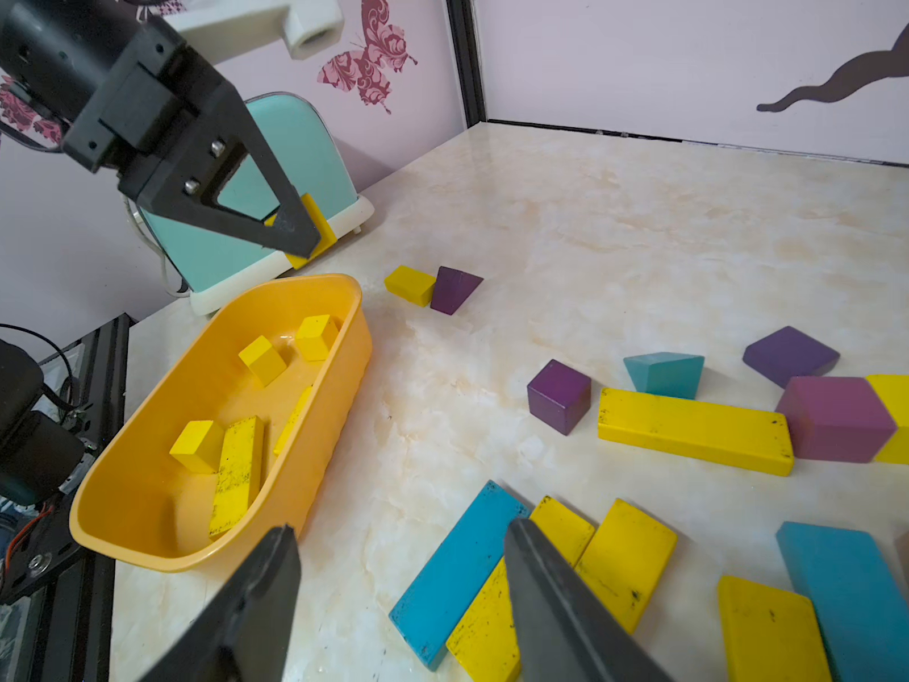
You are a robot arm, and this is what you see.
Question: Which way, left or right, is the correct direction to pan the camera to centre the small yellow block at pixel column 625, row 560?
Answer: Right.

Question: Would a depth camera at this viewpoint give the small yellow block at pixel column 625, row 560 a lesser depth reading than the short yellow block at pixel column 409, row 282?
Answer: Yes.

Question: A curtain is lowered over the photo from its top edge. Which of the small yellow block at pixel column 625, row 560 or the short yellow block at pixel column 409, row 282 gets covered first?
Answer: The short yellow block.

